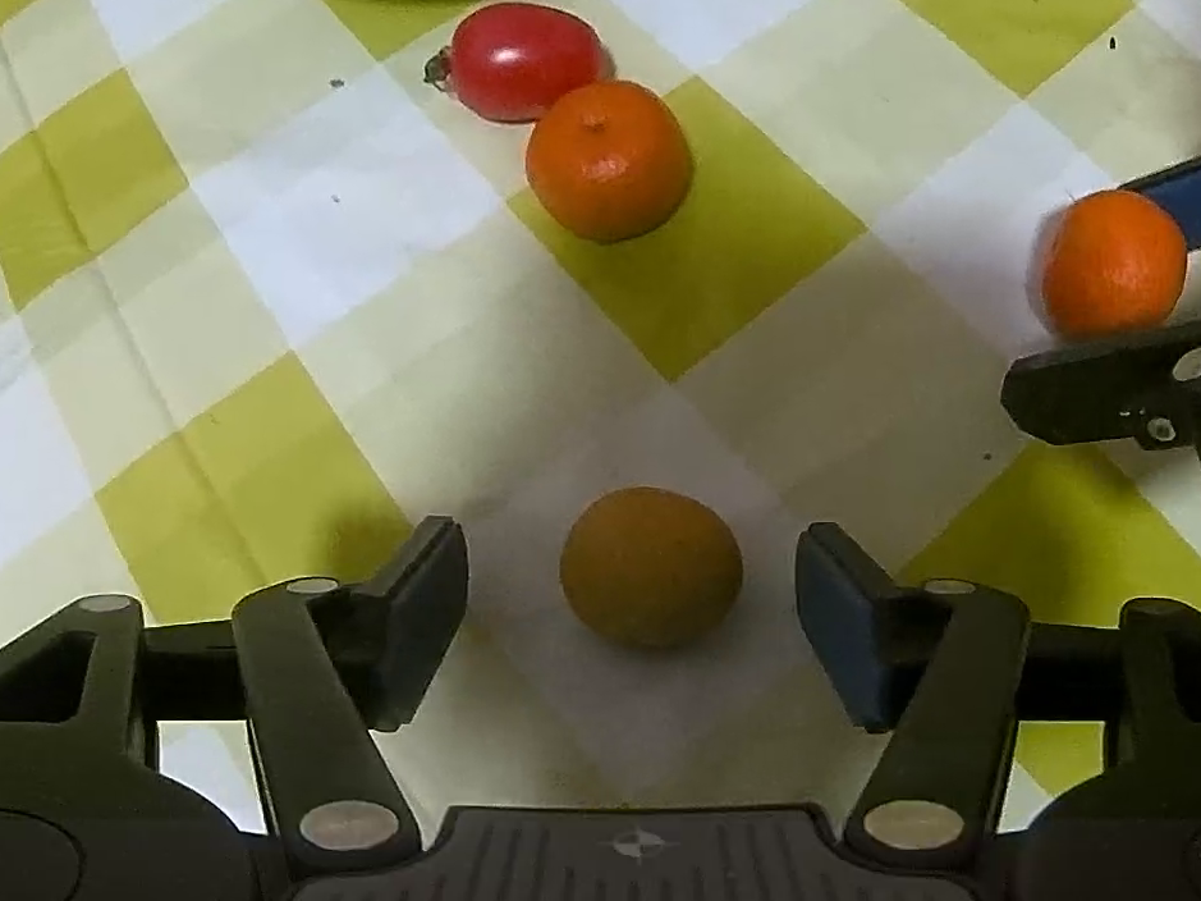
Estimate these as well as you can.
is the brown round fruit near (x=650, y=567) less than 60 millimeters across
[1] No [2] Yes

[2]

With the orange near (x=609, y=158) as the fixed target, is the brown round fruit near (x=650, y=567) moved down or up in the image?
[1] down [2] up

[2]

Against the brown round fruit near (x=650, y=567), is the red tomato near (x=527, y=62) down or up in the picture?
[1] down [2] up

[2]

